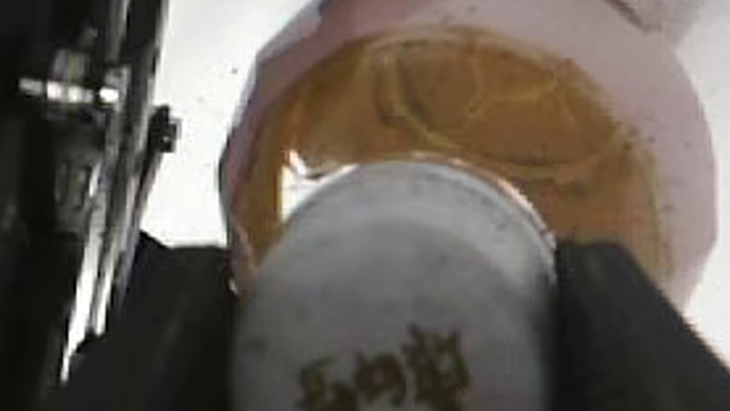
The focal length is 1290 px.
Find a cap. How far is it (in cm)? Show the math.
Position in the image: (391, 383)
Edges: (233, 345), (549, 358)
Apparent size = √((549 - 233)² + (358 - 345)²) = 316 px
Actual size ≈ 2.6 cm
Depth = focal length · actual size / apparent size = 1290 · 2.6 / 316 = 10.6 cm
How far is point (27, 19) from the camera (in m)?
0.149
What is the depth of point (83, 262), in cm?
17.6
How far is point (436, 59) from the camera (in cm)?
14.5
